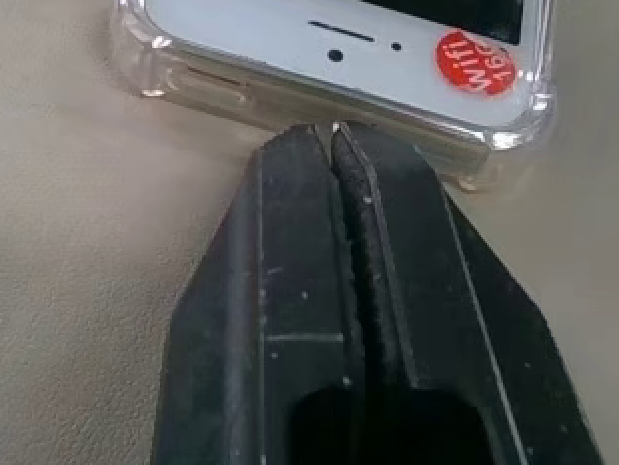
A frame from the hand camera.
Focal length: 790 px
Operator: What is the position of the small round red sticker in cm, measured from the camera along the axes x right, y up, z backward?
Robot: [3.2, 0.7, -11.2]
